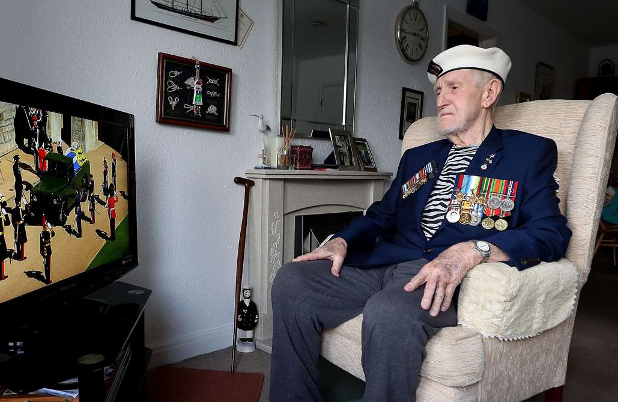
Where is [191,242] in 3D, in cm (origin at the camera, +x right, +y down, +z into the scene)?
(-52, 18, 197)

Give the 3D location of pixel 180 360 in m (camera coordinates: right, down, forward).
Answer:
(-0.57, 0.71, 1.94)

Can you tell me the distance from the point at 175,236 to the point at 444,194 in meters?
1.09

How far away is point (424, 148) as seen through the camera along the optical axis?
166cm

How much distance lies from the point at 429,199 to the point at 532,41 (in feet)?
12.4

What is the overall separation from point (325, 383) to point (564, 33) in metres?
4.92

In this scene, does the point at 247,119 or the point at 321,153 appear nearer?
the point at 247,119

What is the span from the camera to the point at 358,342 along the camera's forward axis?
1228mm

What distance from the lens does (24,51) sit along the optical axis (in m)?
1.43

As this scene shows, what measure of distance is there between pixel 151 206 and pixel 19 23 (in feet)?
2.54

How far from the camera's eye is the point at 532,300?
1.12 m

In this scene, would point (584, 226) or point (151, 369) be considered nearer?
point (584, 226)

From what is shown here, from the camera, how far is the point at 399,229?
1.59m

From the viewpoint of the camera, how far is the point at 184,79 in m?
1.88

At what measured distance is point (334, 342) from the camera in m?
1.29

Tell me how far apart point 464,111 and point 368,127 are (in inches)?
53.7

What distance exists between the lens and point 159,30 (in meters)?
1.81

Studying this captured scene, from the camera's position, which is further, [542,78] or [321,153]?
[542,78]

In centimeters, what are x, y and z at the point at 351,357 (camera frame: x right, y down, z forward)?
(11, 42, 125)

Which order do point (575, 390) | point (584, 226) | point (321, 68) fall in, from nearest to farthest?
point (584, 226)
point (575, 390)
point (321, 68)

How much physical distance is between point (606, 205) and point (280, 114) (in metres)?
3.46

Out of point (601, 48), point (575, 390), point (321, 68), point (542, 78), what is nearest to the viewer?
point (575, 390)

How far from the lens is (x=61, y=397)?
2.85 feet
